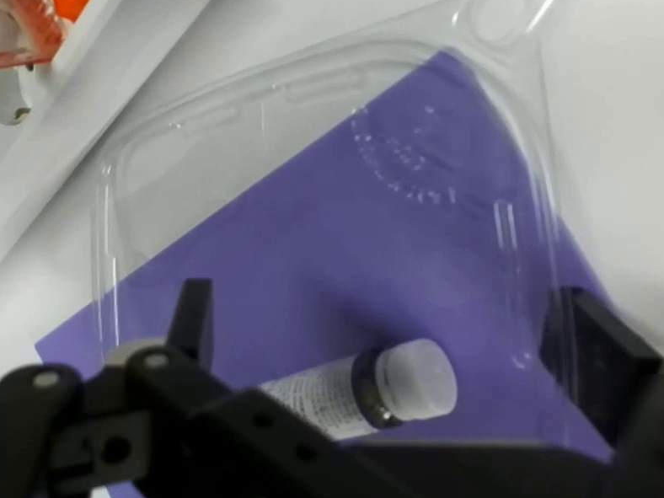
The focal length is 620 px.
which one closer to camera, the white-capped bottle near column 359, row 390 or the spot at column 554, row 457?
The spot at column 554, row 457
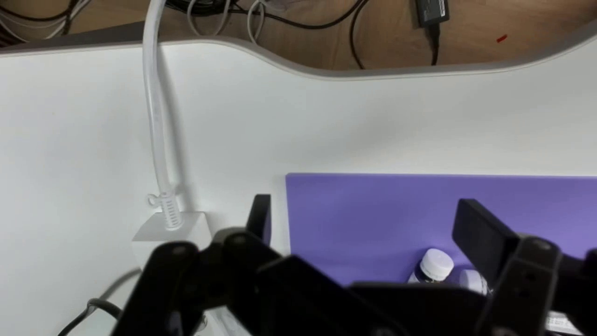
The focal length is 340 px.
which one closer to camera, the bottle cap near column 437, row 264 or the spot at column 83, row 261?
The bottle cap near column 437, row 264
